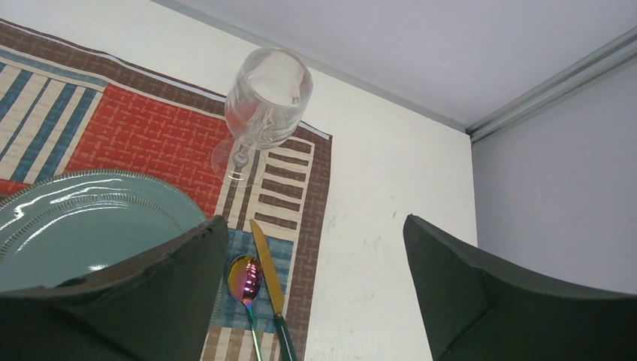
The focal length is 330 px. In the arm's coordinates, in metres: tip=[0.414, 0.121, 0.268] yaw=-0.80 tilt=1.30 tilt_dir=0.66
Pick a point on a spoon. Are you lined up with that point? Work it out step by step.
Spoon: at (246, 280)
Where the gripper would land if lowered vertically: (234, 277)
Error right in the picture: about 0.012 m
Error up in the picture: about -0.002 m
Picture right, in the arm's axes = (cos(yaw), sin(yaw)) = (cos(-0.80), sin(-0.80)) = (0.697, -0.717)
Picture up, in the arm's axes = (-sin(yaw), cos(yaw)) = (0.717, 0.697)
Move = error right * picture right + error up * picture up = 0.012 * (0.697, -0.717) + (-0.002) * (0.717, 0.697) = (0.007, -0.010) m
Goal = tip + move = (0.414, 0.121) + (0.007, -0.010) = (0.421, 0.111) m
Distance to move = sqrt(0.007^2 + (-0.010)^2) = 0.012 m
Lined up (within 0.02 m)? 0.012 < 0.02, so yes
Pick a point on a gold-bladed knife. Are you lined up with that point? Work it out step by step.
Gold-bladed knife: at (268, 267)
Where the gripper would land if lowered vertically: (234, 277)
Error right in the picture: about 0.040 m
Error up in the picture: about 0.015 m
Picture right, in the arm's axes = (cos(yaw), sin(yaw)) = (cos(-0.80), sin(-0.80)) = (0.697, -0.717)
Picture up, in the arm's axes = (-sin(yaw), cos(yaw)) = (0.717, 0.697)
Move = error right * picture right + error up * picture up = 0.040 * (0.697, -0.717) + 0.015 * (0.717, 0.697) = (0.039, -0.018) m
Goal = tip + move = (0.414, 0.121) + (0.039, -0.018) = (0.453, 0.103) m
Distance to move = sqrt(0.039^2 + (-0.018)^2) = 0.043 m
Lined up (within 0.02 m)? 0.043 >= 0.02, so no
